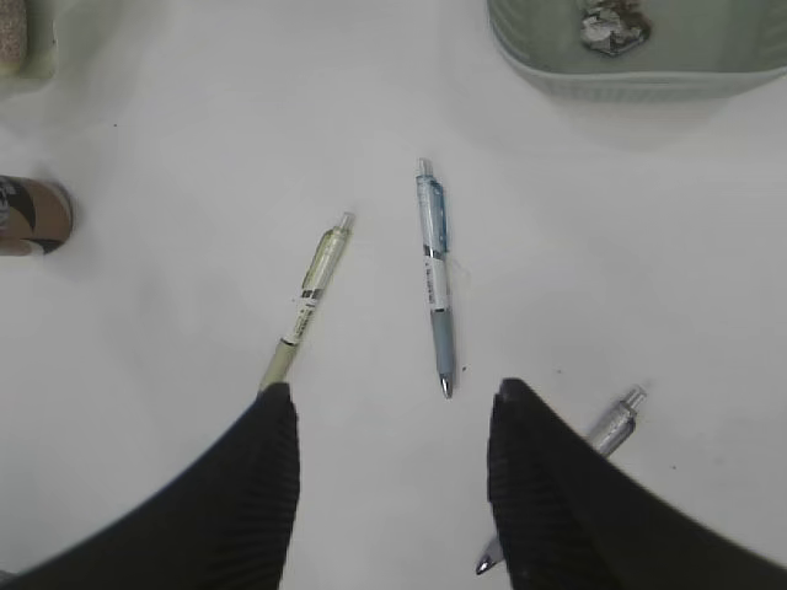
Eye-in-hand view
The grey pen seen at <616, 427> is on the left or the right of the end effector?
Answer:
Right.
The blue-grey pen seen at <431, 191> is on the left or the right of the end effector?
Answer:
Right.
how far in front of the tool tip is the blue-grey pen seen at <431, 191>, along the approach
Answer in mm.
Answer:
~260 mm.
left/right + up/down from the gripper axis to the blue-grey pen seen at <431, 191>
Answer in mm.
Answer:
Right by 30 mm, down by 36 mm.
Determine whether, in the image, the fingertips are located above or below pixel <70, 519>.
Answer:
Above.
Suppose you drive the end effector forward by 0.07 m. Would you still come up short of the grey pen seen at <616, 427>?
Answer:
Yes.
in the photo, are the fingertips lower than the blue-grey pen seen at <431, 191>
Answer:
Yes.
